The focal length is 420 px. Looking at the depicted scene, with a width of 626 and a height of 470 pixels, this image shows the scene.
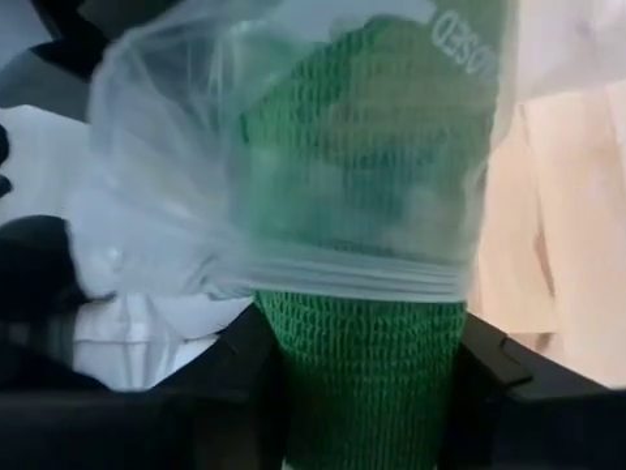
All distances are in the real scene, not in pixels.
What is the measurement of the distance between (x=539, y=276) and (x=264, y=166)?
24.4cm

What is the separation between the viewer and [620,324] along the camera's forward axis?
0.23 meters

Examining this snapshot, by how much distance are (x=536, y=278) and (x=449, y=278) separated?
22.5 cm

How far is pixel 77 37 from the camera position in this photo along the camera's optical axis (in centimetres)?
8.0

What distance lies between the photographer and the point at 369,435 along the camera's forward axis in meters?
0.07

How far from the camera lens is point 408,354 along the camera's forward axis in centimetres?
6.9

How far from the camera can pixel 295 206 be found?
69mm

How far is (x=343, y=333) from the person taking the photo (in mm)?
68

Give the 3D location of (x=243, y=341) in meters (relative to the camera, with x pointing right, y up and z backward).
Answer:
(-0.012, -0.018, -0.072)

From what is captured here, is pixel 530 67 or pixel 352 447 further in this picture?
pixel 530 67

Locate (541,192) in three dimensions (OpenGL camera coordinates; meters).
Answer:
(0.143, 0.026, -0.264)

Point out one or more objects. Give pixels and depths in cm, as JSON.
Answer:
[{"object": "green bandage", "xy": [365, 170], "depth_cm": 6.4}]

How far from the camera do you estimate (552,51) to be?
0.27 metres

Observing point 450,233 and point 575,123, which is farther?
point 575,123

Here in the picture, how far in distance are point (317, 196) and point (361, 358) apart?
27mm

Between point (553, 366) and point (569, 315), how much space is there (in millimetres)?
217

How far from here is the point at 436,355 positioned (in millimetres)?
71
